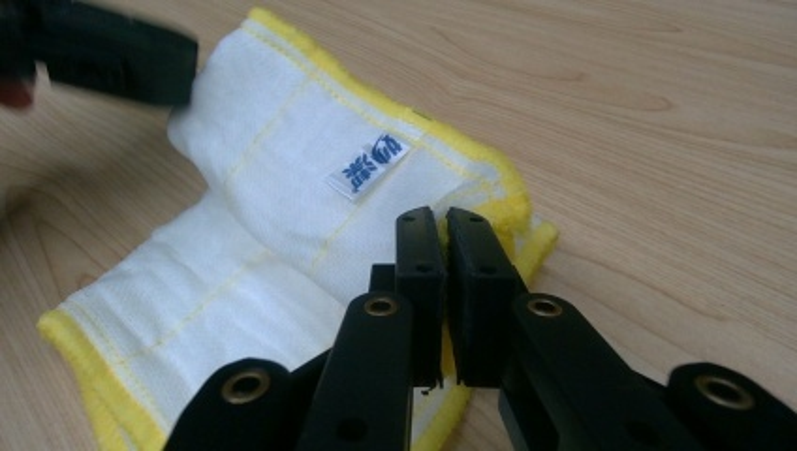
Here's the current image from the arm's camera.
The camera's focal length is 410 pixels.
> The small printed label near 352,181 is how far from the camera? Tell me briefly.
About 11.1 centimetres from the camera.
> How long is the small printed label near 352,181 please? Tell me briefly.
Roughly 2.1 centimetres.
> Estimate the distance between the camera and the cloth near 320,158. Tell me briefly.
Approximately 11.9 centimetres.
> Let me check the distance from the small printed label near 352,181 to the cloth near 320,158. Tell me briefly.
roughly 1.5 centimetres
